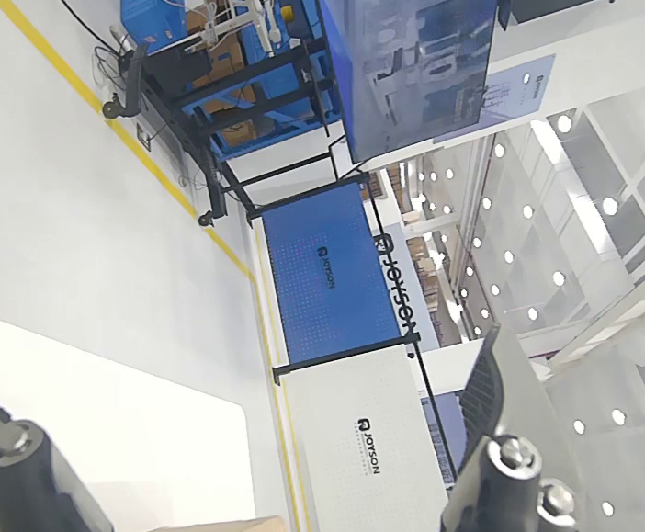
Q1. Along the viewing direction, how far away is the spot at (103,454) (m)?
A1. approx. 0.450 m

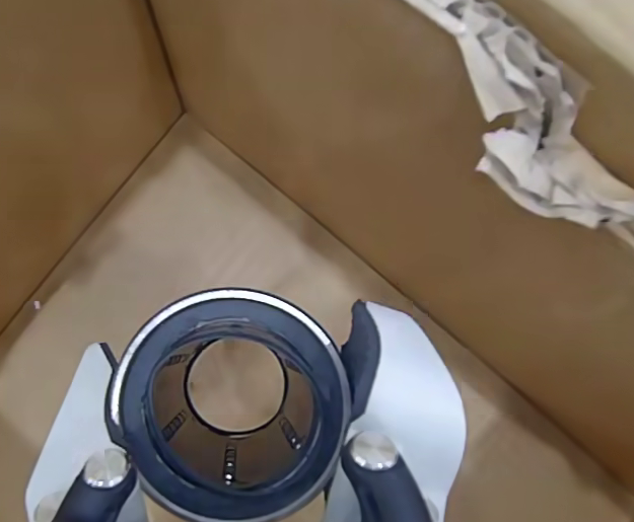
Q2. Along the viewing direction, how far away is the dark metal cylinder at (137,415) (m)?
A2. approx. 0.090 m

